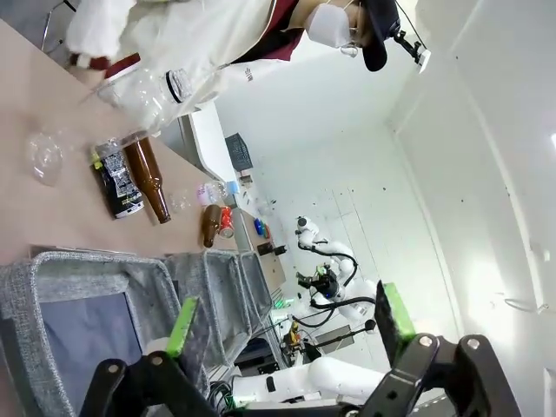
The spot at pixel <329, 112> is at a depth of 148 inches.
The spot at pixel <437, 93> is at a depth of 113 inches.
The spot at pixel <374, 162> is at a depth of 164 inches.
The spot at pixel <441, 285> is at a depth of 145 inches.
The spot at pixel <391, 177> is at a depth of 161 inches.
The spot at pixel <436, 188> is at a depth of 138 inches.
